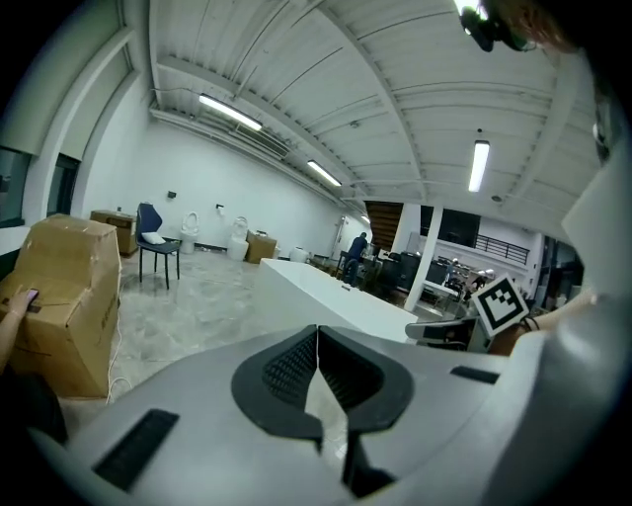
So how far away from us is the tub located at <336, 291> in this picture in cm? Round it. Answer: 161
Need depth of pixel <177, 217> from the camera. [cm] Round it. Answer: 265
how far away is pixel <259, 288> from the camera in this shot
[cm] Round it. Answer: 150
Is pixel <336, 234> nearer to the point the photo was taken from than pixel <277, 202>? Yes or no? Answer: no
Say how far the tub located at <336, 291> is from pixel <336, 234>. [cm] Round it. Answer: 501
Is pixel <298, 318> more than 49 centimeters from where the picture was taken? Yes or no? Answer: yes
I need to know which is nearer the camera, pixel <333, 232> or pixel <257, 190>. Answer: pixel <257, 190>
